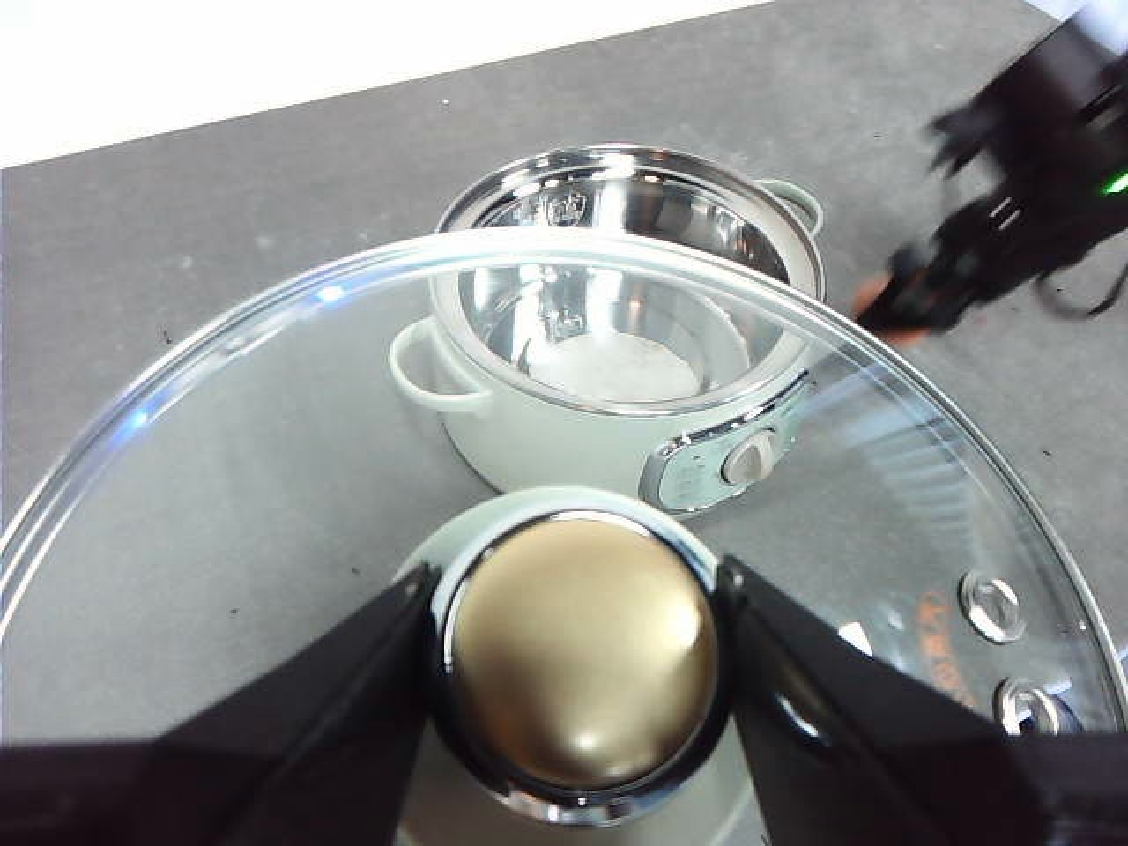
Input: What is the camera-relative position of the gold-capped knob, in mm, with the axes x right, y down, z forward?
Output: 1, 28, 104
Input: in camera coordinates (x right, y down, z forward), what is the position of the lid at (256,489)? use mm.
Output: -211, 43, 529
